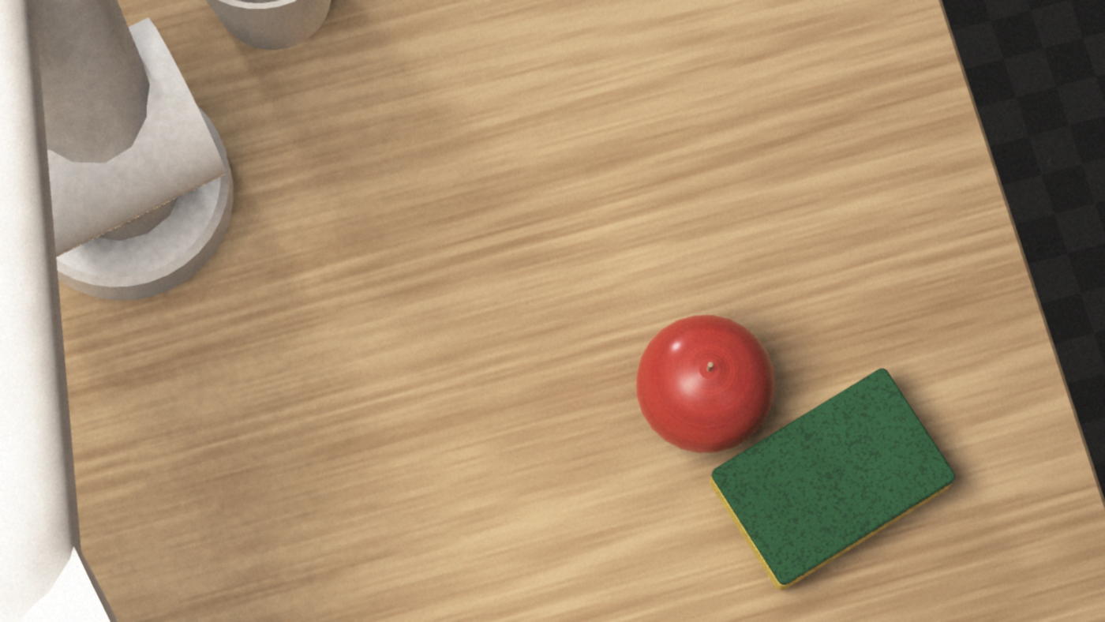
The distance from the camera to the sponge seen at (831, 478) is 163cm.
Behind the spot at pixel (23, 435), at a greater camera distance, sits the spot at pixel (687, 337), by 24cm.
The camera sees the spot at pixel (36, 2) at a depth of 143cm.
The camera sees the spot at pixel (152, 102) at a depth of 155cm.
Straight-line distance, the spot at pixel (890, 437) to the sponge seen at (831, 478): 4cm.
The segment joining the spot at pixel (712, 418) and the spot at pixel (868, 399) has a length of 9cm.
